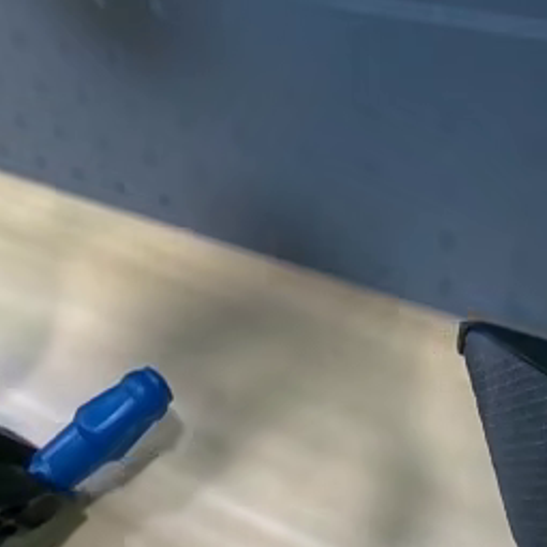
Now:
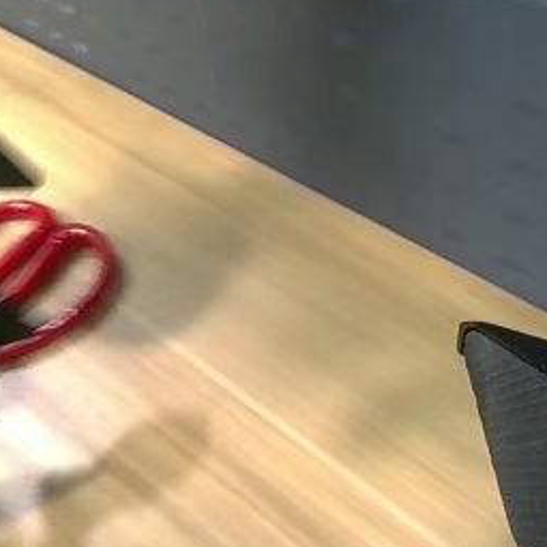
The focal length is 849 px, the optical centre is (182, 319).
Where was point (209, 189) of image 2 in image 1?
[28, 232]
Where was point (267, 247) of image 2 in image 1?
[94, 280]
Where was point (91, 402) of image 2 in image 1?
out of view
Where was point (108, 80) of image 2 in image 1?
out of view
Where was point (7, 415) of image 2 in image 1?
out of view
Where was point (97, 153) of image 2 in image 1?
out of view
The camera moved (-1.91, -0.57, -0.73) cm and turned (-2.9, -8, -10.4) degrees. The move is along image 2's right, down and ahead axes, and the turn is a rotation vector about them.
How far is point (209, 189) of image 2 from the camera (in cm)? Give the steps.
In image 1: (28, 232)
Lens distortion: small
With the camera's turn undone = (28, 232) rotated by (2.9, 8, 10.4) degrees = (169, 174)
Disparity in x = 169 - 209 = -40 px
Pixels from centre = 169 - 182 = -13 px
Depth = (focal length * move right - pixels from centre * move ahead) / disparity = (849 * (-1.91) - (-13) * (-0.73)) / (-40) = (-1621.59 - 9.49) / (-40) = -1631.08 / (-40) = 40.8 cm
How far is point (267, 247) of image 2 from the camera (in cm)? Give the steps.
In image 1: (94, 280)
Lens distortion: small
With the camera's turn undone = (94, 280) rotated by (2.9, 8, 10.4) degrees = (225, 233)
Disparity in x = 225 - 267 = -42 px
Pixels from centre = 225 - 182 = 43 px
Depth = (focal length * move right - pixels from centre * move ahead) / disparity = (849 * (-1.91) - 43 * (-0.73)) / (-42) = (-1621.59 - (-31.39)) / (-42) = -1590.2 / (-42) = 37.9 cm
